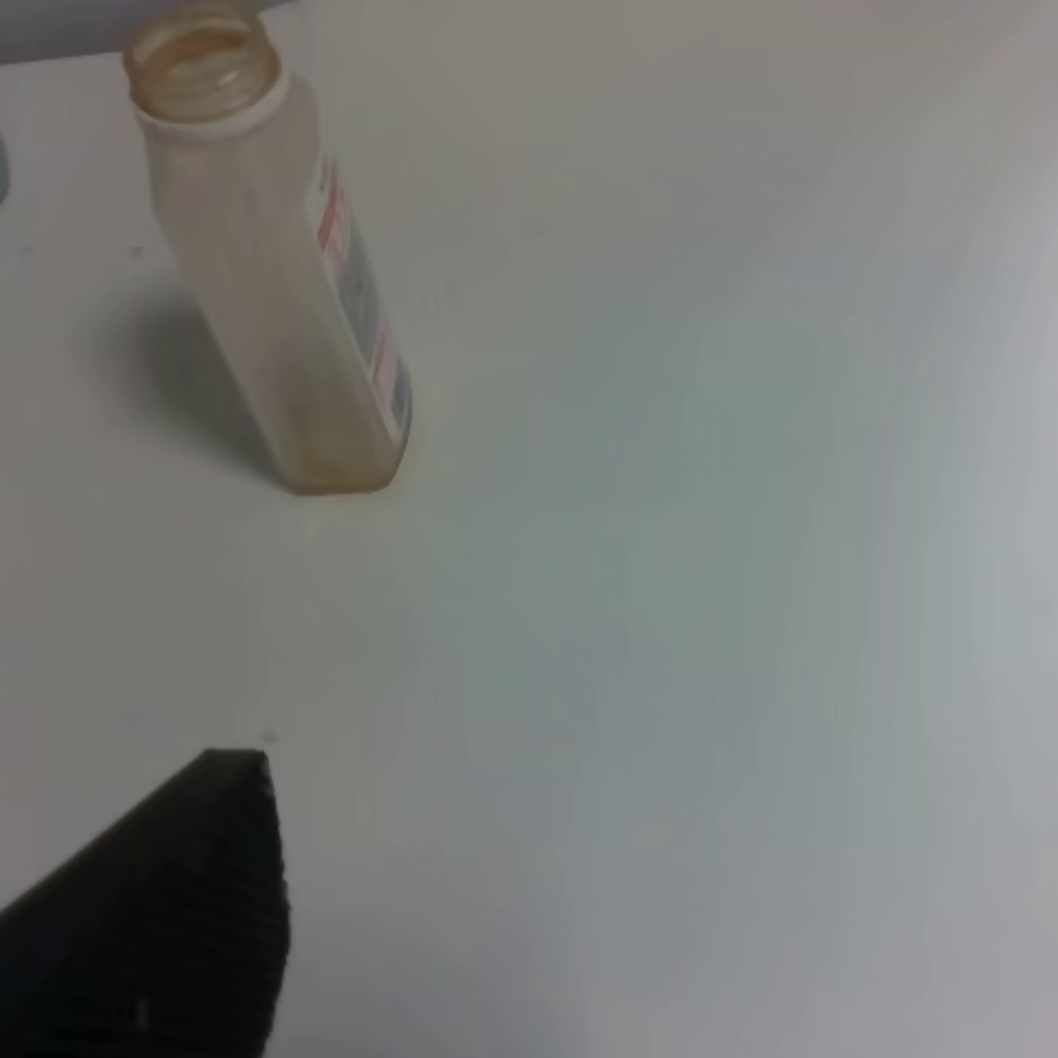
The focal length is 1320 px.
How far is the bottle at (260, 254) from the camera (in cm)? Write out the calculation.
Actual size: about 4.8 cm
Edge pixels: (185, 281), (356, 222)
Size in the image = sqrt((356 - 185)^2 + (281 - 222)^2) = 181 px
Distance from the camera = focal length * actual size / size in the image = 1320 * 4.8 / 181 = 35.0 cm
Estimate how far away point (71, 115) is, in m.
0.541
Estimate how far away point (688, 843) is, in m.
0.337
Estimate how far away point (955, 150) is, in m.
0.498
